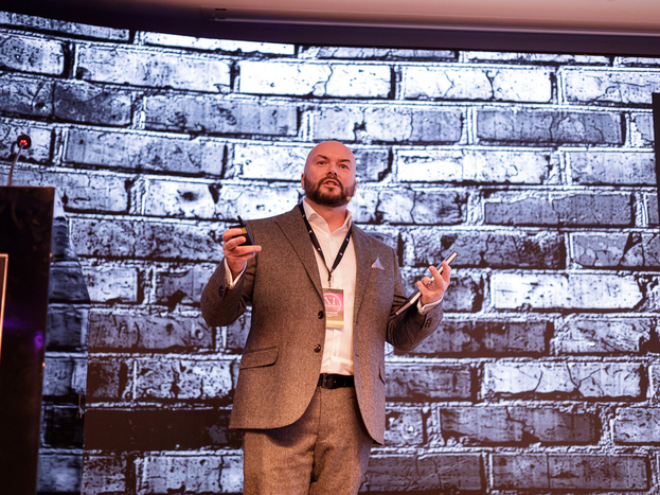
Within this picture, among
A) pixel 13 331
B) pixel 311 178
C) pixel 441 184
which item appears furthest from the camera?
pixel 441 184

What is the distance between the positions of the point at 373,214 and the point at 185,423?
939 mm

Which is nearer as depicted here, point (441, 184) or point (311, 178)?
point (311, 178)

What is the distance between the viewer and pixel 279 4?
7.87 ft

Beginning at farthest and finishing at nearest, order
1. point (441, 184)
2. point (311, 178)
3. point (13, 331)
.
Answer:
point (441, 184) → point (311, 178) → point (13, 331)

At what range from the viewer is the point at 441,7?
2.45 metres

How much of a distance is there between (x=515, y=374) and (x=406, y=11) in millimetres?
1376

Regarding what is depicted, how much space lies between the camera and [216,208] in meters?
2.25

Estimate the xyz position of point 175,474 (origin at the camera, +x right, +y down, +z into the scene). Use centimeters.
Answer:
(-49, 72, 209)

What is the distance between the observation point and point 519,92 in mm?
2465

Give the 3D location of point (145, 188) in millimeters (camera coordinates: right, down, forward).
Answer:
(-625, -201, 2226)

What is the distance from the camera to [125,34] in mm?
2316

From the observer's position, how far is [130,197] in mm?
2210

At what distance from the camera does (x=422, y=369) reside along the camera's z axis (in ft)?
7.38

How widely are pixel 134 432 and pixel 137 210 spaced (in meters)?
0.72

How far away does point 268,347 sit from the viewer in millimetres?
1726

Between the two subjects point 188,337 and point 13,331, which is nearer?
point 13,331

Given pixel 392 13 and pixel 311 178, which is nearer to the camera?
pixel 311 178

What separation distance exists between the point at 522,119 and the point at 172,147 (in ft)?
4.20

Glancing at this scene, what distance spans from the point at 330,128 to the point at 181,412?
1096 millimetres

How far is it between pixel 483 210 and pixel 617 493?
3.50 ft

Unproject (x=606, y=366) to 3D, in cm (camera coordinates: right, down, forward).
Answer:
(97, 42, 233)

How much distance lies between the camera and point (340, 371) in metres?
1.74
